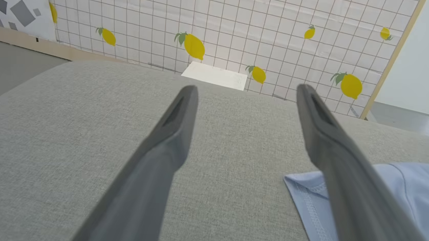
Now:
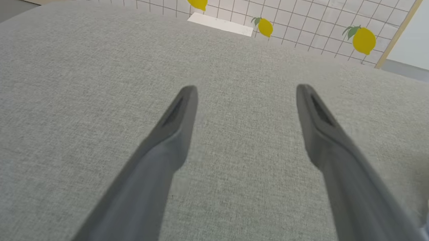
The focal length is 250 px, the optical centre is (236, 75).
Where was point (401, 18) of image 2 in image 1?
[383, 65]
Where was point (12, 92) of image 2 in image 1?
[40, 150]
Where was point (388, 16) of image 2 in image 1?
[371, 63]
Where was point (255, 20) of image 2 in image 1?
[249, 68]
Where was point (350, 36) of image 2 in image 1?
[338, 82]
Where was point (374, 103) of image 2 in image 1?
hidden
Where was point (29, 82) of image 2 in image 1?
[54, 141]
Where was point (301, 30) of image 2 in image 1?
[292, 77]
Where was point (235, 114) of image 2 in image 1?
[227, 167]
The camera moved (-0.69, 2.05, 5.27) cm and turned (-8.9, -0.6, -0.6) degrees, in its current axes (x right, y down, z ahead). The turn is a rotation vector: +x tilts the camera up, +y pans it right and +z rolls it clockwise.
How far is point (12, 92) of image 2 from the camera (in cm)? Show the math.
In image 1: (40, 150)
Lens distortion: too large to triangulate
Depth by eye ≈ 20.3 cm
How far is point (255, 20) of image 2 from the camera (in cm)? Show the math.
In image 1: (249, 68)
Lens distortion: small
With the camera's turn undone = (249, 68) rotated by (8.9, 0.6, 0.6) degrees = (252, 29)
Parallax in y = 29 - 20 = 9 px, too small to triangulate
Depth by eye ≈ 87.2 cm
